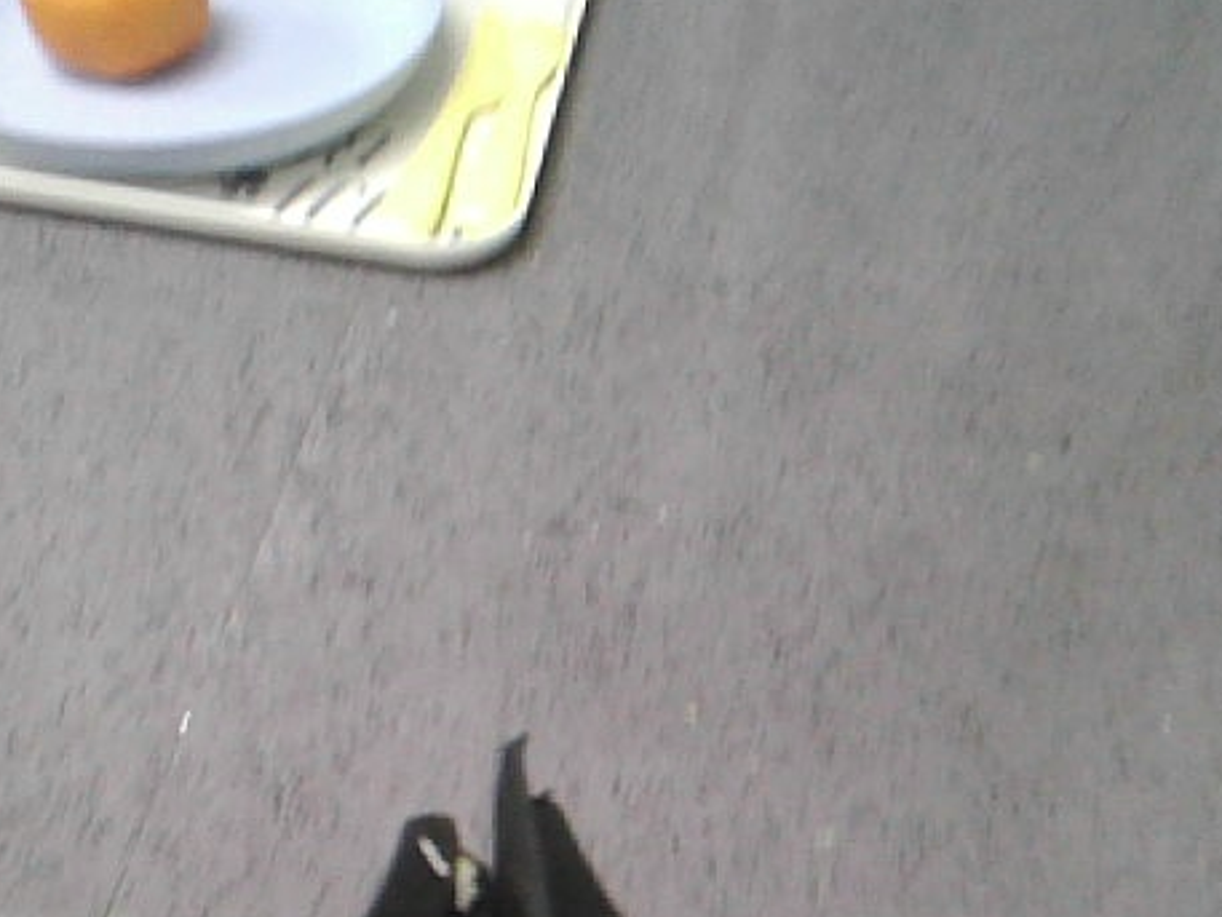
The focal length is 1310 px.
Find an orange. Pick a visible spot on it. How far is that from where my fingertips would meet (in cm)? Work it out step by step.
Where the fingertips would meet: pixel (495, 913), depth ≈ 11.7 cm
Orange: pixel (116, 9), depth ≈ 49.5 cm
Ahead = object depth - fingertip depth = 49.5 - 11.7 = 37.8 cm
Right of the fingertips ≈ -13.2 cm
Down from the fingertips ≈ -23.4 cm
Straight-line distance = √(ahead² + right² + down²) = √(37.8² + (-13.2)² + (-23.4)²) = 46.4 cm
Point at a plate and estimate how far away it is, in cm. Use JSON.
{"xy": [319, 28], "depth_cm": 57.9}
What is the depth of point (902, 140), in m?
0.537
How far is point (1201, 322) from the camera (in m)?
0.464
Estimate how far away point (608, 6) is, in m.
0.607
